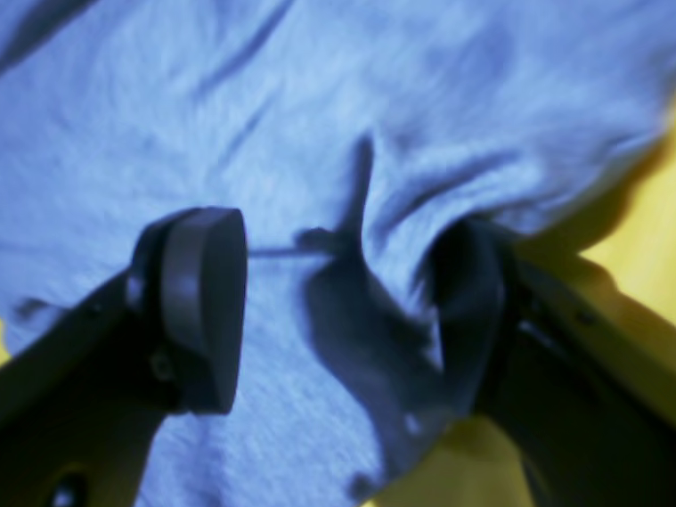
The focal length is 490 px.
the surface at <134, 105> further than 100 millimetres from cam -> Yes.
In this image, which is closer: the surface at <352, 377> or the surface at <655, 152>? -> The surface at <655, 152>.
The surface at <334, 122> and the surface at <499, 373>: distance, in mm? -> 87 millimetres.
In terms of distance to the camera, which is greater: the surface at <349, 134> or the surface at <499, 373>? -> The surface at <349, 134>.
The surface at <334, 122> is how far from the camera, in mm? -> 145 millimetres.
Kindly provide the distance between the surface at <349, 134> and the surface at <134, 105>. Give it in mm. -> 87 millimetres.
Estimate depth: the surface at <430, 372>. Give it in mm. -> 133 millimetres.
In the actual world, the surface at <430, 372> is how far from the surface at <352, 377>, in mm? -> 23 millimetres.
